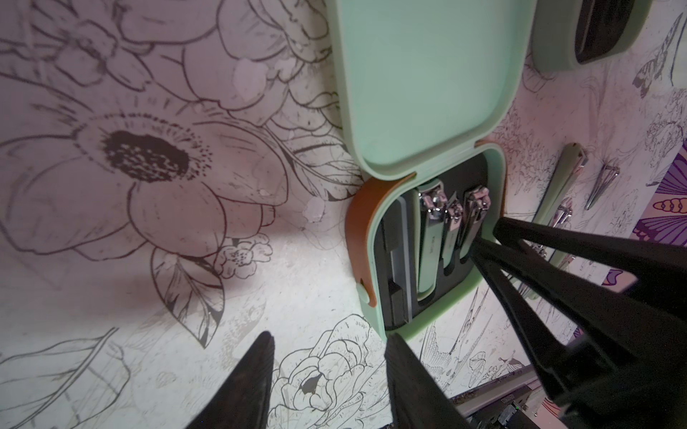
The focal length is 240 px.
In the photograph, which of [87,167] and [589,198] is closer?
[87,167]

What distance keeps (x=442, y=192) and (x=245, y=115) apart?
0.344ft

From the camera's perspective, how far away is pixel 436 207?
0.425 feet

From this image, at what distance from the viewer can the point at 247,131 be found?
9.2 cm

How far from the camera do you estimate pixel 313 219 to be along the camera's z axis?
4.64 inches

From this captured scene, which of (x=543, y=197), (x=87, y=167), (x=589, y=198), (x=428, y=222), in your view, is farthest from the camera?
(x=589, y=198)

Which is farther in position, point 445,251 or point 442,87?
point 445,251

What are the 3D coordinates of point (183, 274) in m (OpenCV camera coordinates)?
(-0.060, 0.024, 0.097)

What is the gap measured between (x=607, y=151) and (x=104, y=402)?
46.0cm

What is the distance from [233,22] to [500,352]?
42.9 cm

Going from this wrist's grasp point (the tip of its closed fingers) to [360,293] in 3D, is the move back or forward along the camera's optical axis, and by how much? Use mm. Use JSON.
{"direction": "forward", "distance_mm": 41}

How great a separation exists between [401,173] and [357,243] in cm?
3.8

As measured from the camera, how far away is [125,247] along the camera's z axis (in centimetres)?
8.5

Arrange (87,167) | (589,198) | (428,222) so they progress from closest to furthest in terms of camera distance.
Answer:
(87,167) → (428,222) → (589,198)

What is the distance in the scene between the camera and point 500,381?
372mm

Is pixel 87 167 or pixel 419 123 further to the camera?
pixel 419 123

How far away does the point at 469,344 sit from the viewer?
0.262 meters

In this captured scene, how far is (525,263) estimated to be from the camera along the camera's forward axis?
0.128 m

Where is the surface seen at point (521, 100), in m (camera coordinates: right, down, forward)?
(0.130, -0.071, 0.164)

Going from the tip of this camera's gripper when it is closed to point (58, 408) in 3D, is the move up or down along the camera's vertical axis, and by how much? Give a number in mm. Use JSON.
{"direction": "down", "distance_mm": 21}

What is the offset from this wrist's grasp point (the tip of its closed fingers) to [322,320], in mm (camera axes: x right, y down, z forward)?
(-6, 11, 48)

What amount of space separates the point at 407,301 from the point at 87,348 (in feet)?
0.497

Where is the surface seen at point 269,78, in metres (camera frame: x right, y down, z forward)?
(-0.023, -0.046, 0.090)

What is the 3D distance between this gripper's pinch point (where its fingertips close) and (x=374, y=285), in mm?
39

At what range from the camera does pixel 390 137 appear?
105 millimetres

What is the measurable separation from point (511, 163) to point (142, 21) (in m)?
0.224

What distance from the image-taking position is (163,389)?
109 mm
